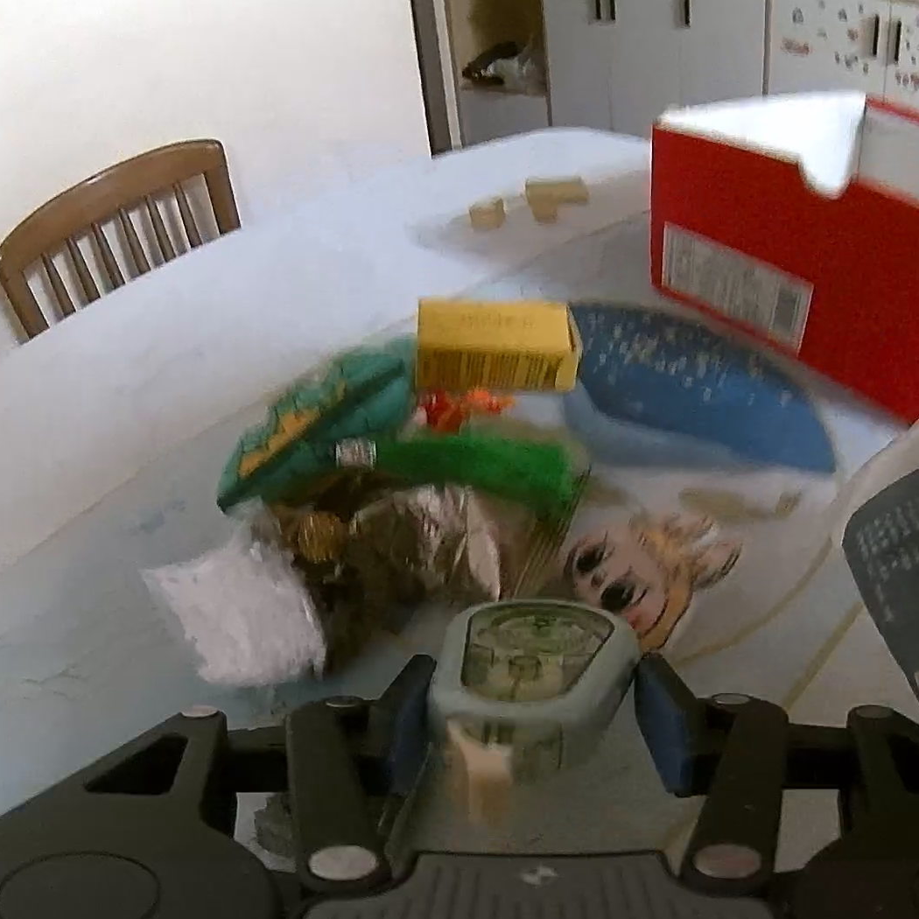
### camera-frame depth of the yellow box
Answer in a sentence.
The depth is 0.29 meters.

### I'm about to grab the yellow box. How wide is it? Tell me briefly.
Something like 0.04 meters.

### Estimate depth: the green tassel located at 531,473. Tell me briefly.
Somewhere near 0.24 meters.

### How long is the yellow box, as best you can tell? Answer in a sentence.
It comes to about 0.08 meters.

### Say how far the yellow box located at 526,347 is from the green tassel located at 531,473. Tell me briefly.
Roughly 0.08 meters in a straight line.

